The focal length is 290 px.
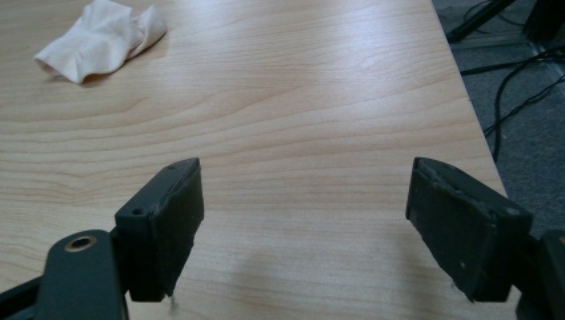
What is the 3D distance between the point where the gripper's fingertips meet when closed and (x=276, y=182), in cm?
2.8

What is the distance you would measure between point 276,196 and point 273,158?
0.075ft

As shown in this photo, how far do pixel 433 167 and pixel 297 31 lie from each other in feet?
0.559

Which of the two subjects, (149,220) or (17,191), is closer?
(149,220)

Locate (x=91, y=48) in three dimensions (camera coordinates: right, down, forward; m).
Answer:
(-0.156, -0.091, 0.235)

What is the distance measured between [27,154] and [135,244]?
183 millimetres

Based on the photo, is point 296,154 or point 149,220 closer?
point 149,220

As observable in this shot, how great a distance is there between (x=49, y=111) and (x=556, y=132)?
1.207 m

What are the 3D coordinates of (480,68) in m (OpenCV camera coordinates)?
(0.755, -0.346, 1.093)

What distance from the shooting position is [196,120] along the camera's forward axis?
176mm

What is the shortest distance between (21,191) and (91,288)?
16.6cm

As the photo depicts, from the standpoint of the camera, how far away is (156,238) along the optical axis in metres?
0.066

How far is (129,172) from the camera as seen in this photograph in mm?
160

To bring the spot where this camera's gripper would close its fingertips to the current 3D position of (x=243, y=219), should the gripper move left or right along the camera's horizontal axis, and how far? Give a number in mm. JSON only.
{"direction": "left", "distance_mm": 26}

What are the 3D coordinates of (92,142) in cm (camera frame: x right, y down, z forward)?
(-12.1, -1.1, 18.3)

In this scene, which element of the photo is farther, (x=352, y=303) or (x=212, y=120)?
(x=212, y=120)

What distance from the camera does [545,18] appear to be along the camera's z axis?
107.4cm

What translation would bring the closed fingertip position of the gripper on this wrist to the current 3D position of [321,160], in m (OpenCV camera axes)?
(0.010, -0.006, 0.027)

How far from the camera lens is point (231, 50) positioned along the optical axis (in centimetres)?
22.0

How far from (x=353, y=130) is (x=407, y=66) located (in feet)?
0.194

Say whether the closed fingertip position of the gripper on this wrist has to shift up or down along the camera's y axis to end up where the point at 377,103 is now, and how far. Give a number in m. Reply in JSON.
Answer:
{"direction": "up", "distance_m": 0.037}

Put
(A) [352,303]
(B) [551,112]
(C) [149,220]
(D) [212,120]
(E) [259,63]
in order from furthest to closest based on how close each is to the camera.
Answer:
(B) [551,112], (E) [259,63], (D) [212,120], (A) [352,303], (C) [149,220]

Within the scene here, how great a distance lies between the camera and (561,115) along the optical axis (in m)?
0.908

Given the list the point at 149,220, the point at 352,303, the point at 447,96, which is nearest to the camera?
the point at 149,220

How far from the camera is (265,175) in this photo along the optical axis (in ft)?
0.461

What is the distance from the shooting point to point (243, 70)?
20.0 centimetres

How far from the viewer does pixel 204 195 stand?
14.0cm
